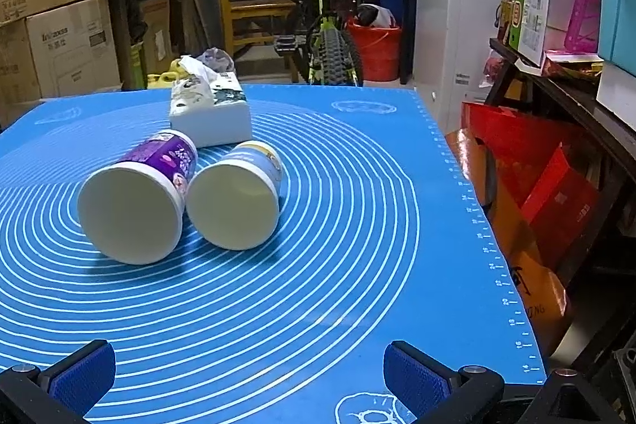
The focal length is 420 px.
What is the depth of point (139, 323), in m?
0.267
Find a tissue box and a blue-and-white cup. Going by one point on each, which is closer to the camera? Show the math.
Tissue box: pixel (209, 113), depth ≈ 44.0 cm
Blue-and-white cup: pixel (238, 203), depth ≈ 29.9 cm
Depths: 29.9 < 44.0
Closer: blue-and-white cup
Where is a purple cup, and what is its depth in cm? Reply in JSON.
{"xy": [139, 203], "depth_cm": 28.4}
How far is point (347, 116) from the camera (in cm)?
52.5
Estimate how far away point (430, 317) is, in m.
0.255
